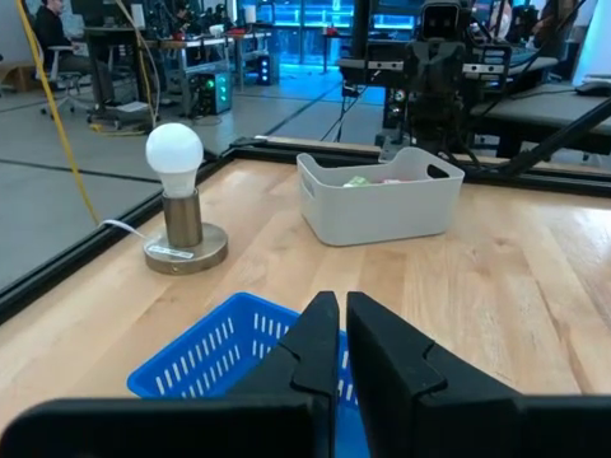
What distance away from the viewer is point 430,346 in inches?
2.89

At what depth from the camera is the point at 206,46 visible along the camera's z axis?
422.2cm

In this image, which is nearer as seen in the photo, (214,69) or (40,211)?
(40,211)

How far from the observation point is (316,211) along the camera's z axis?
1.779 feet

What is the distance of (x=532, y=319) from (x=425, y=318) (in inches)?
4.39

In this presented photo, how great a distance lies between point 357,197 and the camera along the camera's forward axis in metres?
0.50

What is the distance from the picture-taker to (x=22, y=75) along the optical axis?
4.85 meters

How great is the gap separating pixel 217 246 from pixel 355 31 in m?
1.06

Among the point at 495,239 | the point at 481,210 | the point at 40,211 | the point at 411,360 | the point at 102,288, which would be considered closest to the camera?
the point at 411,360

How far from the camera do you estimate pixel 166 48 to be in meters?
3.96

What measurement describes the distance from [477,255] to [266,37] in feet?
14.77

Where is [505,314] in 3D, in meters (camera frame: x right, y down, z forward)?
(0.211, 0.091, 0.435)

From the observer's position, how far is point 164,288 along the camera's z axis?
464mm

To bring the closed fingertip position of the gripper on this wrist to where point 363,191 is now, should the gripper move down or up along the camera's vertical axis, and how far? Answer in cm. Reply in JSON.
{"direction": "up", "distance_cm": 6.6}

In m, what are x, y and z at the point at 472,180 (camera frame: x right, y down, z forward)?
(0.327, -0.095, 0.809)

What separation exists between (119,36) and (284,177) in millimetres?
3893

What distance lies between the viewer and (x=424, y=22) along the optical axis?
1.941ft

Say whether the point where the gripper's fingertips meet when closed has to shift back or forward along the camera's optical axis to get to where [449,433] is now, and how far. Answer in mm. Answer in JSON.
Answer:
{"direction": "back", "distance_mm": 61}

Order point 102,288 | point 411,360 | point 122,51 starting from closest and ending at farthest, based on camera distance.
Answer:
1. point 411,360
2. point 102,288
3. point 122,51

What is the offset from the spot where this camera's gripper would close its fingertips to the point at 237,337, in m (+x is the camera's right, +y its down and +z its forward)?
(-0.066, 0.072, 0.237)

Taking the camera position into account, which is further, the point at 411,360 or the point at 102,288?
the point at 102,288

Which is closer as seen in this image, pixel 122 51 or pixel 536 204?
pixel 536 204

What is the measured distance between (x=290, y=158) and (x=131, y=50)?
3857mm

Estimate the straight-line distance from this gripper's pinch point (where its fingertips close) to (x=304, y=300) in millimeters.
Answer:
346

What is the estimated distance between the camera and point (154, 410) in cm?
3.5

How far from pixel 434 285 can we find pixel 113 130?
4.44 meters

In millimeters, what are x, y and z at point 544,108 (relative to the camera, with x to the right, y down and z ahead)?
(654, -329, 1134)
